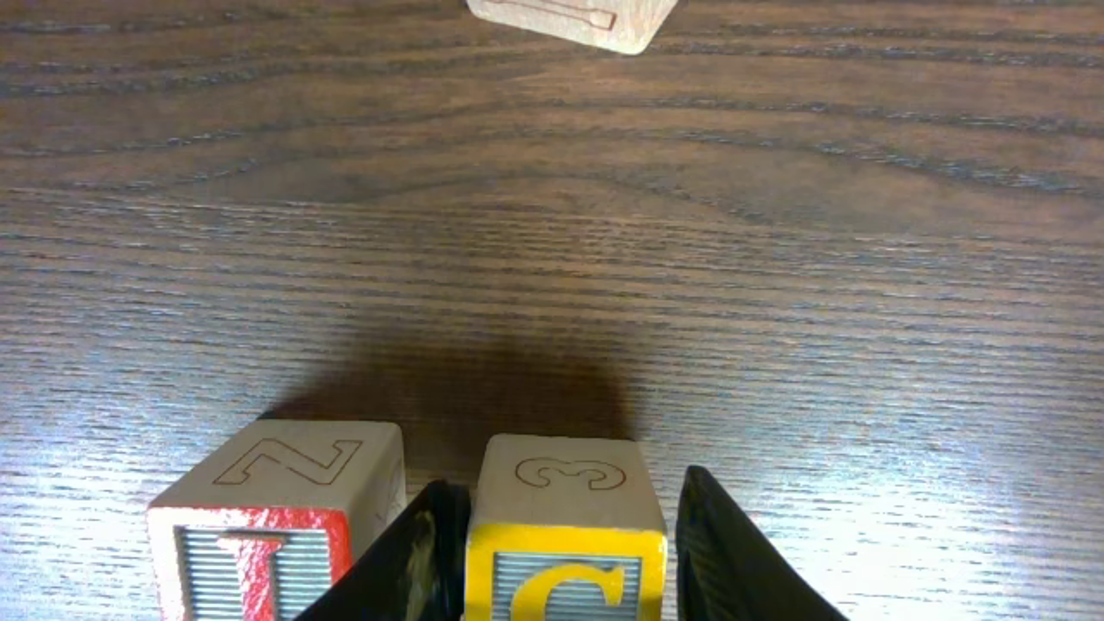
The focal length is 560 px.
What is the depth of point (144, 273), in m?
0.105
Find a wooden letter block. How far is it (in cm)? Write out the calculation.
Pixel: (570, 532)
Opposite edges: (470, 527), (664, 527)
Span in pixels = 664 − 470 = 194 px
True span ≈ 2.7 cm
Depth = focal length × true span ÷ span in pixels = 560 × 2.7 ÷ 194 = 7.8 cm
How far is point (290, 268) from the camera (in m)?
0.104
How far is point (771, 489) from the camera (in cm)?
11.3
